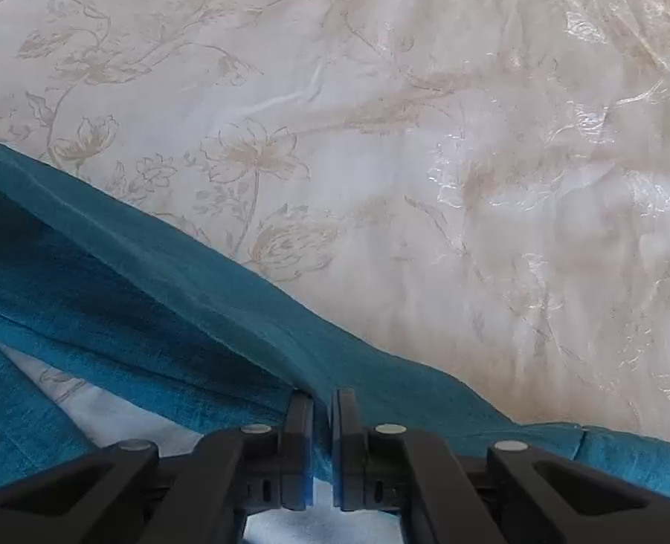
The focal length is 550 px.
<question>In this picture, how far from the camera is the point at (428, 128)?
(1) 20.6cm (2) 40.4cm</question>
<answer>(2) 40.4cm</answer>
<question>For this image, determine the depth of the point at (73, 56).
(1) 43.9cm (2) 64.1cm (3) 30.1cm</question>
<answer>(1) 43.9cm</answer>
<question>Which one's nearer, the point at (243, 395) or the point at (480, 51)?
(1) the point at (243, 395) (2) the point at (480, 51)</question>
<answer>(1) the point at (243, 395)</answer>
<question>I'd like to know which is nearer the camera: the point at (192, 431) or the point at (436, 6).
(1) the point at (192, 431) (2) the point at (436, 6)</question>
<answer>(1) the point at (192, 431)</answer>
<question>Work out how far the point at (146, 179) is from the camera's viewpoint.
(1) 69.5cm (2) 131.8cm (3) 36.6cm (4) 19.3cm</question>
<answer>(3) 36.6cm</answer>
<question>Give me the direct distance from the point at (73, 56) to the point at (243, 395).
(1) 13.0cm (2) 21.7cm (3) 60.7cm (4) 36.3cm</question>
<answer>(4) 36.3cm</answer>
